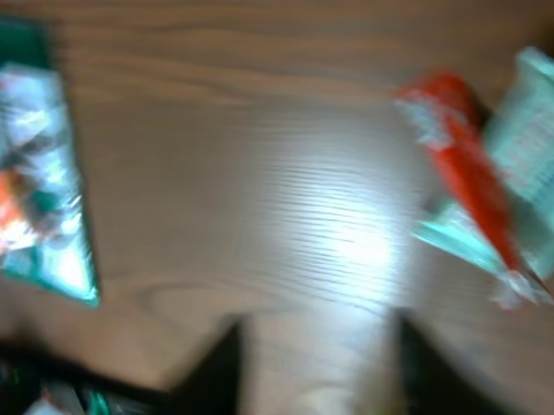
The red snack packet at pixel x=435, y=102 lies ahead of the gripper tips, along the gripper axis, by 15.5cm.
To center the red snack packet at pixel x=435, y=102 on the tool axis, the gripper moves 7.1cm to the right and 3.5cm up.
